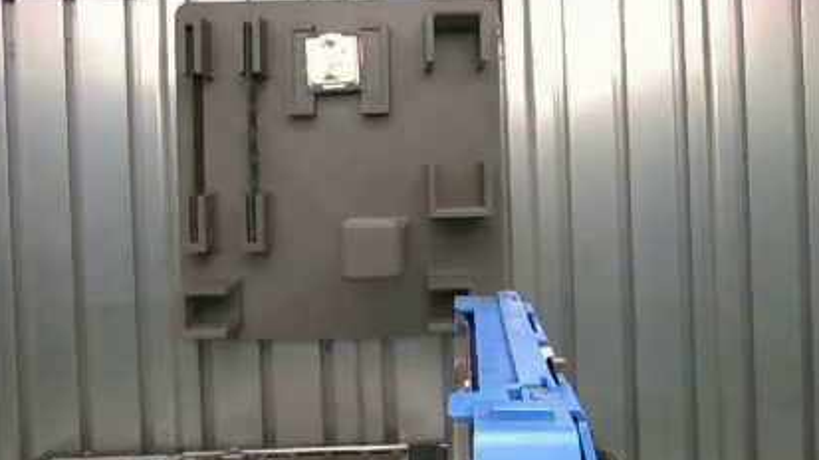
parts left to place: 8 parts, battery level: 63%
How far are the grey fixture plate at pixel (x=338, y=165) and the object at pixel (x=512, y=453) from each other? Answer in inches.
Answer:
15.6 inches
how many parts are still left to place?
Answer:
there are 8 parts left to place.
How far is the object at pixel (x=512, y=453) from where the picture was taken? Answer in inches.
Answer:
4.9 inches
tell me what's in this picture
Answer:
a grey board with raised slots and holders sits against a ridged metal surface, with a blue gripper part reaching in from the bottom.
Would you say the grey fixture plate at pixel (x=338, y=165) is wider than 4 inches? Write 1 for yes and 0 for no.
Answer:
1
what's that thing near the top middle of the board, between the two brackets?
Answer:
a small shiny square piece
